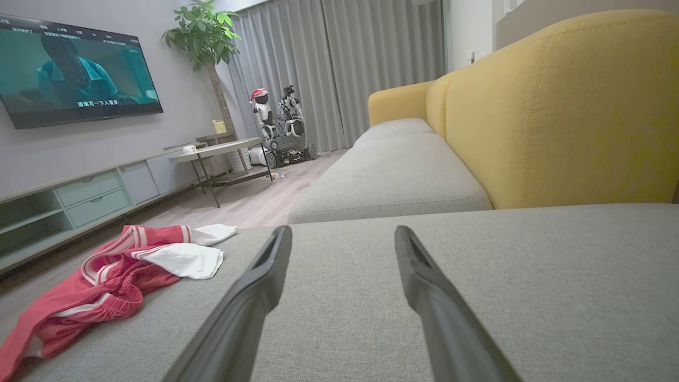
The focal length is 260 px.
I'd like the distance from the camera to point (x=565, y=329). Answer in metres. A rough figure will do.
Around 0.2 m.
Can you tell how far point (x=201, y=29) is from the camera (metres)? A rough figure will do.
Around 2.8 m.
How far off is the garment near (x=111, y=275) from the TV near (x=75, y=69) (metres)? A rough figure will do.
Around 2.6 m.
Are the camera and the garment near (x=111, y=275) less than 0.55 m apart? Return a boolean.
True
